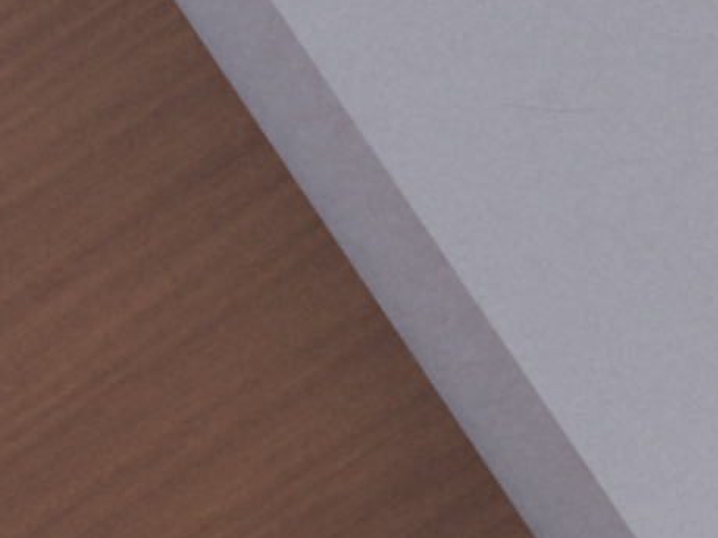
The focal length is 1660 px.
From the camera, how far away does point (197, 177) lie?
1.532ft

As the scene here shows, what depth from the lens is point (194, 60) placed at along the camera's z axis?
1.547 feet

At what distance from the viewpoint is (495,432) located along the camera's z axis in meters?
0.342

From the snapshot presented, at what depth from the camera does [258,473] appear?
456mm

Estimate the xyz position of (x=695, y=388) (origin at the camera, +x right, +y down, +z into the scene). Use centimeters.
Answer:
(4.4, 1.6, 21.6)

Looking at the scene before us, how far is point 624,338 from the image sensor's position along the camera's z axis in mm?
217

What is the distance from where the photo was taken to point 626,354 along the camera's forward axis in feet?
0.711

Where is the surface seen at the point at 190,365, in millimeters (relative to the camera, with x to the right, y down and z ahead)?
(-46, 26, 460)

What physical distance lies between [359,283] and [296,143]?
10.5 centimetres

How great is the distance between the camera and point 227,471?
0.456 meters

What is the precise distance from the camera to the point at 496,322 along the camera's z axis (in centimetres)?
21.8

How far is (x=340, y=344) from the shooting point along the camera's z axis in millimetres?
460

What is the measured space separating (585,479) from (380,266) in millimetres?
133

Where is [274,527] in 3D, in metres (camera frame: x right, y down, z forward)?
(-0.023, 0.070, 0.454)
